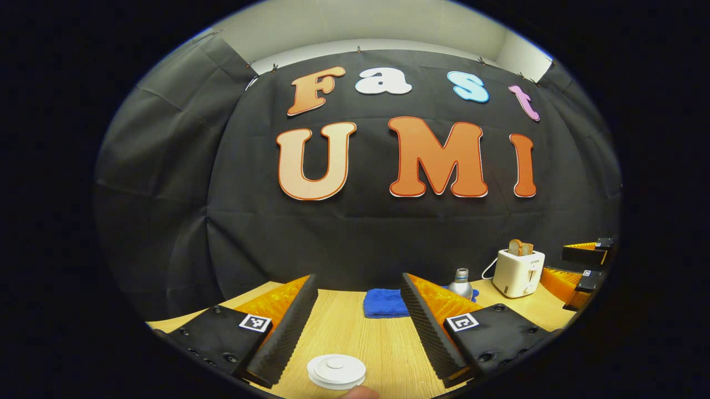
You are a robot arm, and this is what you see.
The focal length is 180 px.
The real-world distance between the spot at [503, 184] and the spot at [366, 110] is approximately 0.617 meters.
The spot at [237, 280] lies at roughly 0.595 meters from the camera.
Relative to the camera, the spot at [351, 279] sits at a depth of 0.601 meters.
Looking through the camera, the spot at [503, 184] is about 0.497 meters away.
The depth at the spot at [371, 160] is 0.574 meters.
The spot at [366, 110] has a depth from the camera of 0.589 meters.
Taking depth into account, the spot at [359, 314] and the spot at [399, 242] are 0.297 meters apart.
